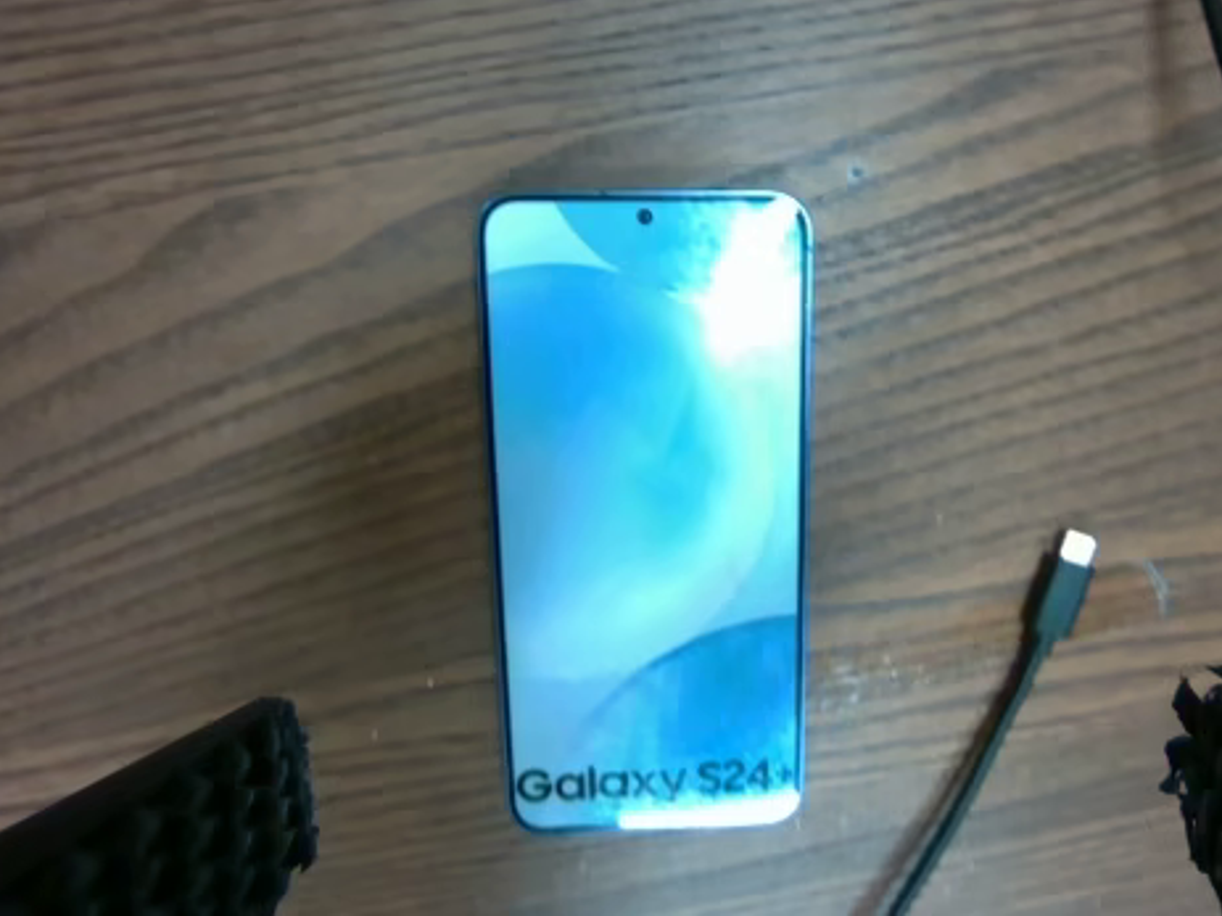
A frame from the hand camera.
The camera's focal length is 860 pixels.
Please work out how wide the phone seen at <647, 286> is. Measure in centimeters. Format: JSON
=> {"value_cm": 7.4}
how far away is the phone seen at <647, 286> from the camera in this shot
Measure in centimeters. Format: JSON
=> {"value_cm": 19.5}
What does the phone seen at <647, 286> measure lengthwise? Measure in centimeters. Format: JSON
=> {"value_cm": 15.7}
